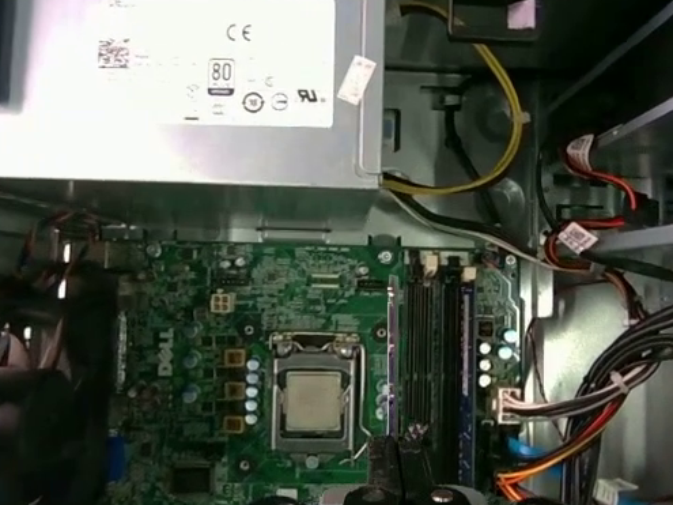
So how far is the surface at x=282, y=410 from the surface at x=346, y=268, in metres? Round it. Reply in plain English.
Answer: Measured in 3D, the distance from the surface at x=282, y=410 to the surface at x=346, y=268 is 0.09 m.
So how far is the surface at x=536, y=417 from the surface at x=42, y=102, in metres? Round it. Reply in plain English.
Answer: Measured in 3D, the distance from the surface at x=536, y=417 to the surface at x=42, y=102 is 0.25 m.
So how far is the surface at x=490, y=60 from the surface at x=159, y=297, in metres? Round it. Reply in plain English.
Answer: Measured in 3D, the distance from the surface at x=490, y=60 to the surface at x=159, y=297 is 0.22 m.
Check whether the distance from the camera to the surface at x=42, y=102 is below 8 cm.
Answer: Nope
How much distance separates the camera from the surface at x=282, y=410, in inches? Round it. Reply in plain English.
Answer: The camera is separated from the surface at x=282, y=410 by 12 in.
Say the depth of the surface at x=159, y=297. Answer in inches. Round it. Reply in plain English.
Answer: The distance between the lens and the surface at x=159, y=297 is 12 in.
